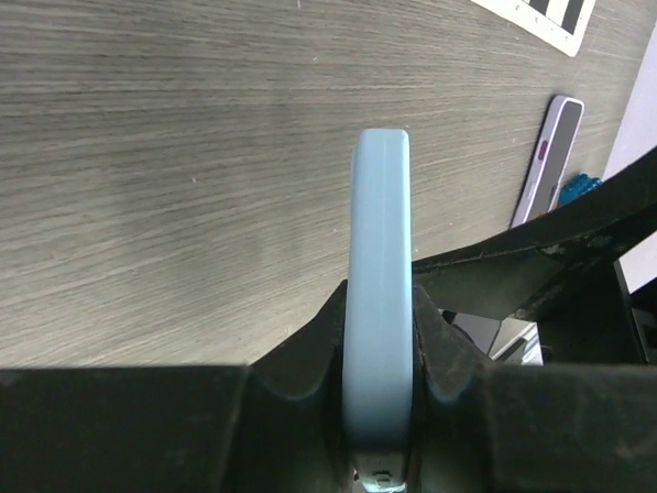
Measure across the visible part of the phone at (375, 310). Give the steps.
True span ≈ 1.2 cm
Edge pixels: (345, 309), (411, 312)
Span in the image = √((411 - 345)² + (312 - 309)²) = 66 px
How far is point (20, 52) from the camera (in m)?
0.13
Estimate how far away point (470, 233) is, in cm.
42.1
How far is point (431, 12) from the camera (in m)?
0.27
